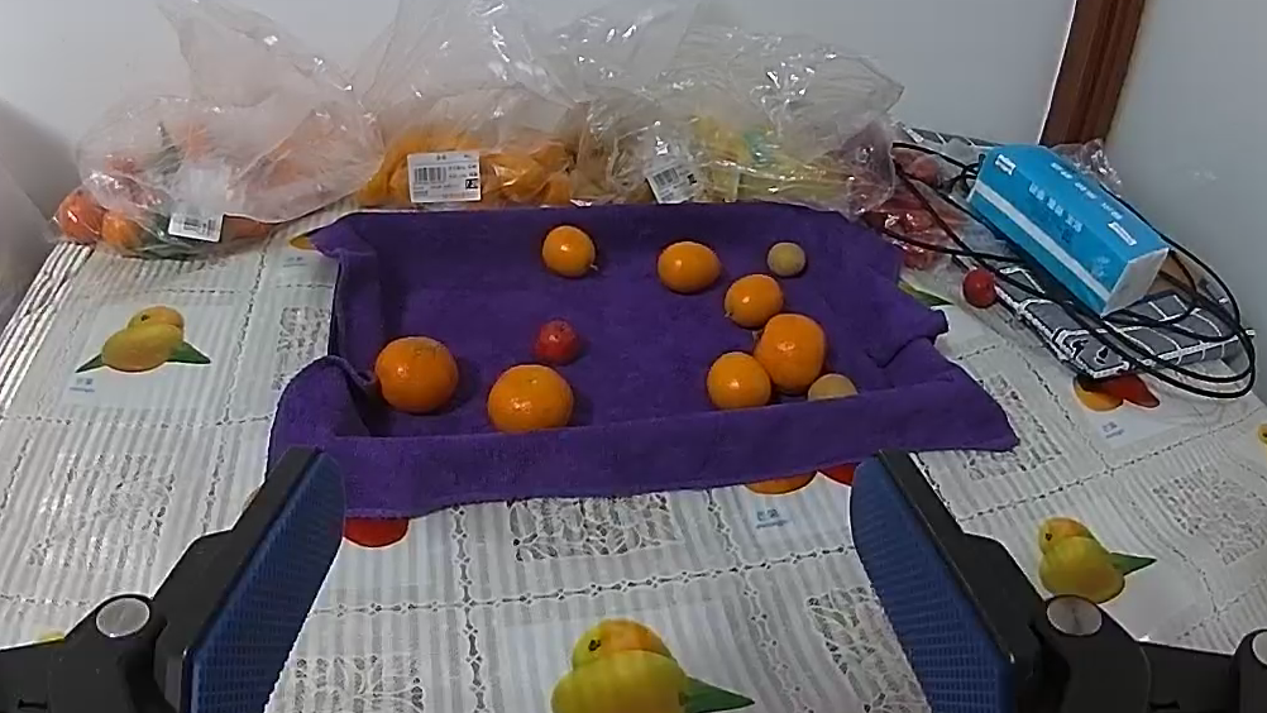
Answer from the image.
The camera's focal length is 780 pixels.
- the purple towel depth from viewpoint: 494 mm.
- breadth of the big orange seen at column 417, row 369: 42 mm.
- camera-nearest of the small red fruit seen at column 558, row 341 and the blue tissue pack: The small red fruit.
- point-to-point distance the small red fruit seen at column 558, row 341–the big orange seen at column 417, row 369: 84 mm.
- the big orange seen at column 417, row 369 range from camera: 377 mm.
